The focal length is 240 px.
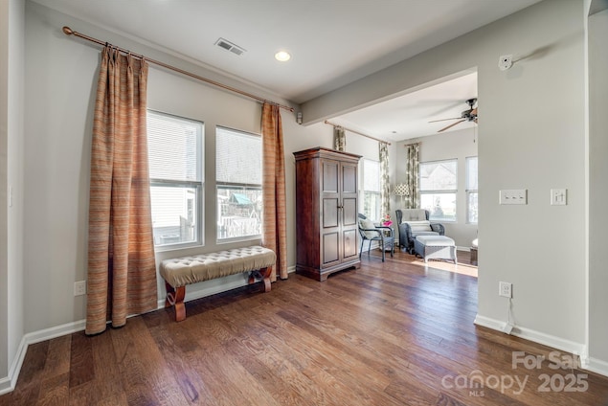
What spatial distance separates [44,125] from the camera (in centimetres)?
198

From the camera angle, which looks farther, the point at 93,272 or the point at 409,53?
the point at 409,53

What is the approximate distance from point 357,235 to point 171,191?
9.59 ft

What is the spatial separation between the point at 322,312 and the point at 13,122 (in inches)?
113

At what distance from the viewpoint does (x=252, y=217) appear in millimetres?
3418

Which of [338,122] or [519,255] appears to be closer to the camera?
[519,255]

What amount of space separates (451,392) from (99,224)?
2.88 meters

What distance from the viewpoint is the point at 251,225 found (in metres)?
3.40

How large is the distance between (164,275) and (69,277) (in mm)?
718

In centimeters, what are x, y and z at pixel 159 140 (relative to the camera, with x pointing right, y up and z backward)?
(-157, 68, -259)

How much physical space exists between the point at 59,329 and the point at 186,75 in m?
2.72

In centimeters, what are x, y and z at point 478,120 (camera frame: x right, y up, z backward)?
(164, 78, -224)

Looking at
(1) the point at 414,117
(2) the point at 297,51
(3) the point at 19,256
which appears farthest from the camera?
(1) the point at 414,117

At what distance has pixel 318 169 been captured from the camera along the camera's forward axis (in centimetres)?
347

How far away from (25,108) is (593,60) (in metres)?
4.21

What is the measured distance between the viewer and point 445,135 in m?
5.68

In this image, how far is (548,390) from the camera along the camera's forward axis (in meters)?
1.45

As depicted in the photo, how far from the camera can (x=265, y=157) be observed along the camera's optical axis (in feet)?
11.1

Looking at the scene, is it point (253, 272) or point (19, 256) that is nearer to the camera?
point (19, 256)

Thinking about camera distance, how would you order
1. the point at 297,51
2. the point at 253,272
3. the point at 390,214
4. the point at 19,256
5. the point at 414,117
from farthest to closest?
the point at 390,214 > the point at 414,117 > the point at 253,272 > the point at 297,51 > the point at 19,256

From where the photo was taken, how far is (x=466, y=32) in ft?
7.43

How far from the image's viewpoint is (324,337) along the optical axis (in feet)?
6.64

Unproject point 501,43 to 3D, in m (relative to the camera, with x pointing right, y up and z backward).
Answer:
(1.74, 1.40, -2.10)
